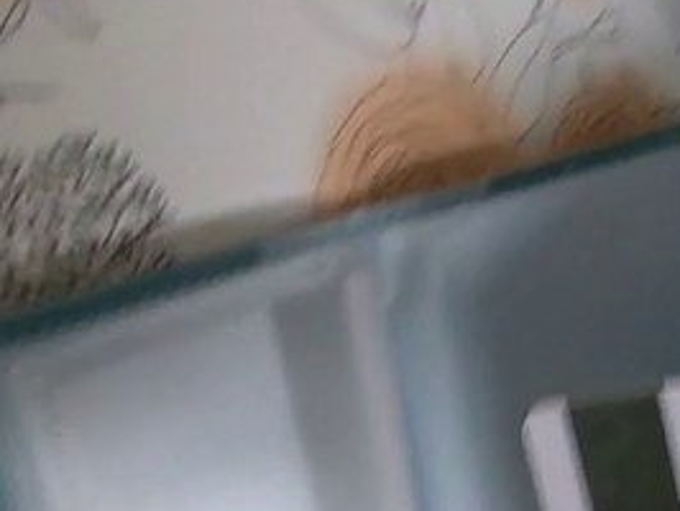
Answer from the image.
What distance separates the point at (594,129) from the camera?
18.6 cm

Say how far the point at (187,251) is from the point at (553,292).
6.2 cm

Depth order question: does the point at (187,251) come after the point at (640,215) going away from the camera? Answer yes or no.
no

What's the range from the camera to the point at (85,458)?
13.1 cm

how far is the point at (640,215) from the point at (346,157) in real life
5.5 cm

